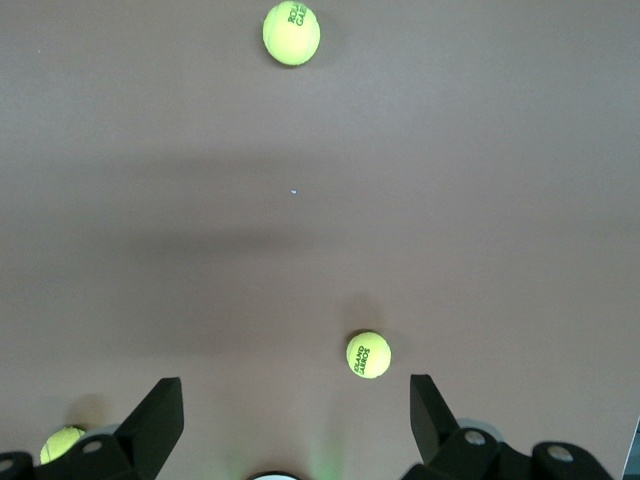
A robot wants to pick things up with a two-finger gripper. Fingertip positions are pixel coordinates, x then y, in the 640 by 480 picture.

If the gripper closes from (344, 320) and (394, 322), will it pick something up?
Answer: No

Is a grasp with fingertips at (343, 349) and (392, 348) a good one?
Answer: Yes

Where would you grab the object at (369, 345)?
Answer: [[341, 359], [394, 344]]

